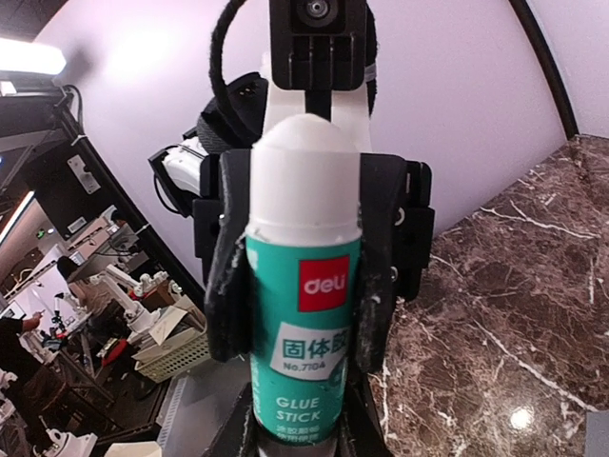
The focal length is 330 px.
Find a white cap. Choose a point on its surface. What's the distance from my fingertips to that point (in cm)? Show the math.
Where the fingertips would meet: pixel (297, 394), depth ≈ 9.4 cm
White cap: pixel (305, 162), depth ≈ 5.6 cm
Forward = object depth − fingertip depth = 5.6 − 9.4 = -3.8 cm
Right of the fingertips ≈ 0.1 cm
Down from the fingertips ≈ -6.3 cm
Straight-line distance = √(forward² + right² + down²) = √((-3.8)² + 0.1² + (-6.3)²) = 7.4 cm
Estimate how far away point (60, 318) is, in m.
2.86
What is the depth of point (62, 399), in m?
1.82
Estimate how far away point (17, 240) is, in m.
3.39
